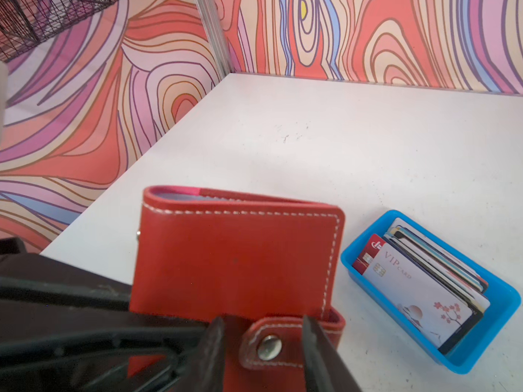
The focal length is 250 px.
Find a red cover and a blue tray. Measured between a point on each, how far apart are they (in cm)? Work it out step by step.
Red cover: pixel (240, 254), depth: about 8.9 cm
Blue tray: pixel (502, 294), depth: about 22.4 cm
Difference in the image plane: about 23.5 cm
Depth difference = 22.4 - 8.9 = 13.5 cm
Total distance = sqrt(difference in the image plane^2 + depth difference^2) = sqrt(23.5^2 + 13.5^2) = 27.1 cm
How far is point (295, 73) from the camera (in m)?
0.665
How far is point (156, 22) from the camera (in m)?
0.582
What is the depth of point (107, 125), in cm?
55.7
